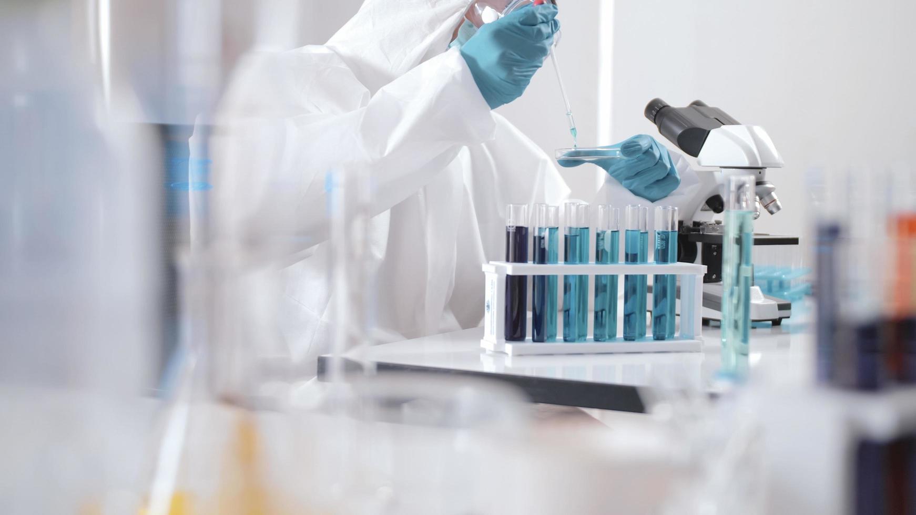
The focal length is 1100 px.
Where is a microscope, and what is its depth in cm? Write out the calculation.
Position in the image: (709, 199)
Edge pixels: (700, 101), (753, 320)
Size in the image = √((753 − 700)² + (320 − 101)²) = 225 px
Physical size ≈ 26.3 cm
Distance = focal length × physical size ÷ size in the image = 1100 × 26.3 ÷ 225 = 128.6 cm
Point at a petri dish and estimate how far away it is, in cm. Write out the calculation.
Position in the image: (586, 155)
Edge pixels: (554, 156), (622, 154)
Size in the image = √((622 − 554)² + (156 − 154)²) = 68 px
Physical size ≈ 8.3 cm
Distance = focal length × physical size ÷ size in the image = 1100 × 8.3 ÷ 68 = 134.3 cm
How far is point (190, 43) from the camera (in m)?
1.305
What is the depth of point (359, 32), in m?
1.419
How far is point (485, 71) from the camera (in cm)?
123.4
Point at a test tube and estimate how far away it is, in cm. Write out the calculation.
Position in the image: (736, 267)
Edge pixels: (733, 360), (742, 176)
Size in the image = √((742 − 733)² + (360 − 176)²) = 184 px
Physical size ≈ 15.0 cm
Distance = focal length × physical size ÷ size in the image = 1100 × 15.0 ÷ 184 = 89.7 cm
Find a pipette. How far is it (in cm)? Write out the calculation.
Position in the image: (565, 100)
Edge pixels: (551, 49), (577, 146)
Size in the image = √((577 − 551)² + (146 − 49)²) = 100 px
Physical size ≈ 13.3 cm
Distance = focal length × physical size ÷ size in the image = 1100 × 13.3 ÷ 100 = 146.3 cm
